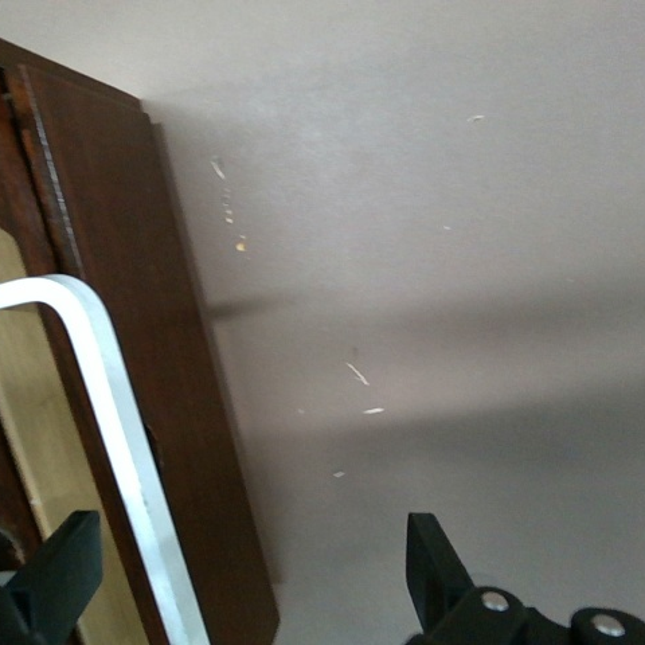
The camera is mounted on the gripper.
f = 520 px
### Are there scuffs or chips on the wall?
Yes, the wall has several small chips and scuffs.

### Would you say the white handle located at (114, 418) is left or right of the gripper?
Looks like left.

### what is distance of the white handle located at (114, 418) to the camera
I'd estimate 158 mm.

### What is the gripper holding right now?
Nothing.

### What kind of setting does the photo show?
It shows an indoor spot with dark brown wooden furniture beside a plain pale wall.

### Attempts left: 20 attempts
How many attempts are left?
There are 20 attempts left.

